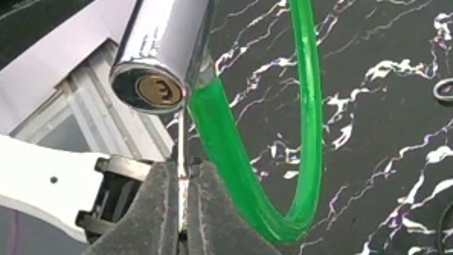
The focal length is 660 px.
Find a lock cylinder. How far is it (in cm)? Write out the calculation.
Location: (162, 45)
Endpoints: (136, 5), (208, 31)
Size in pixels = √((208 - 136)² + (31 - 5)²) = 77 px
Physical size ≈ 2.0 cm
Depth = focal length × physical size / size in pixels = 660 × 2.0 / 77 = 17.1 cm
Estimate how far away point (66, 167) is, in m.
0.529
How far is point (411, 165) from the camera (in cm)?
56.4
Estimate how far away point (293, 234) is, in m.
0.259
